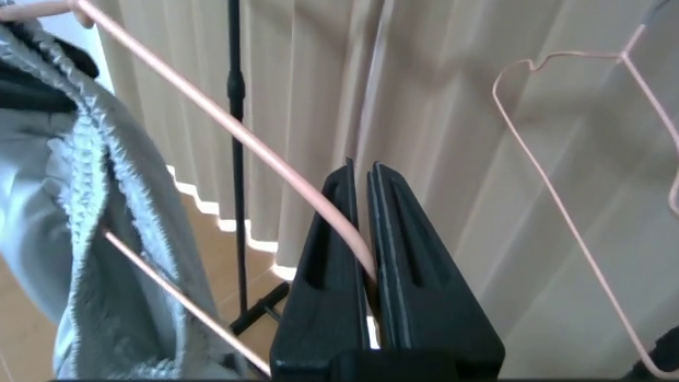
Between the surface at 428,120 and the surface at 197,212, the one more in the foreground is the surface at 428,120.
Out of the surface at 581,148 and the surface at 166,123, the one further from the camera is the surface at 166,123.
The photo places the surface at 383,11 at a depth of 24.4 inches.
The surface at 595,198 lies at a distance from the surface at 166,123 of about 54.8 inches.
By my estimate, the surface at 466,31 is 22.7 inches from the camera.
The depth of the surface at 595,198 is 22.2 inches.
